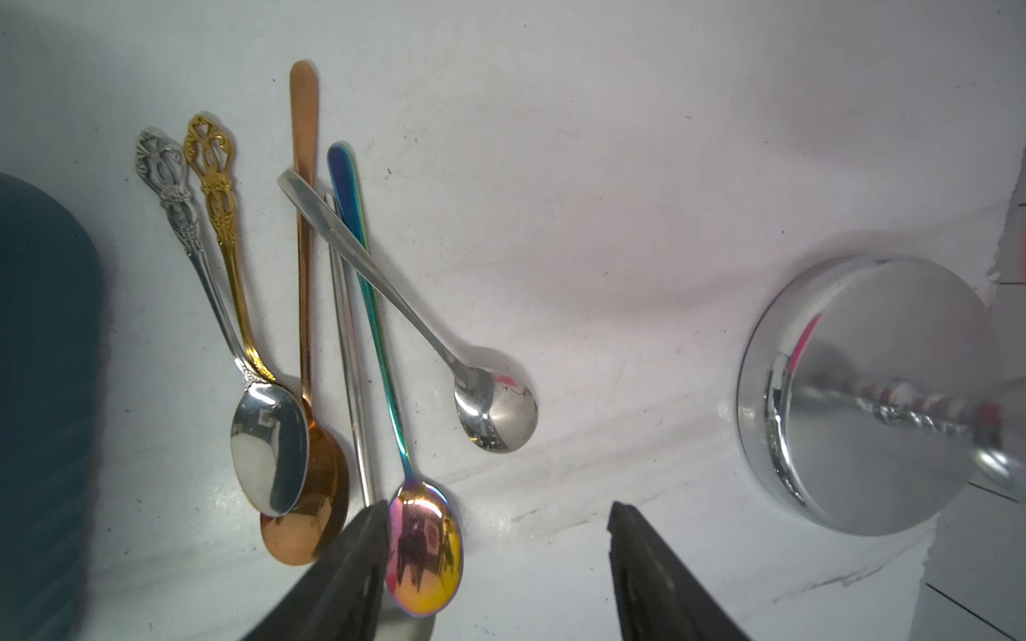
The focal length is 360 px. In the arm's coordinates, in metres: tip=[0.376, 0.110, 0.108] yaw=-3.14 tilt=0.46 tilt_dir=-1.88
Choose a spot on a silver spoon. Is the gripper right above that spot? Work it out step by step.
Silver spoon: pixel (497, 408)
Going straight down, the gripper lands at: (475, 422)
Error right in the image ≈ 0.011 m
Error up in the image ≈ 0.007 m
Image right, in the arm's axes = (cos(yaw), sin(yaw)) = (cos(-3.14), sin(-3.14)) = (-1.000, -0.002)
Image up, in the arm's axes = (-sin(yaw), cos(yaw)) = (0.002, -1.000)
Move = error right · image right + error up · image up = 0.011 · (-1.000, -0.002) + 0.007 · (0.002, -1.000) = (-0.011, -0.007) m
Target = tip + move = (0.376, 0.110) + (-0.011, -0.007) = (0.365, 0.103) m
Length of the move = √((-0.011)² + (-0.007)²) = 0.013 m
Lined up (within 0.02 m)? 0.013 < 0.02, so yes
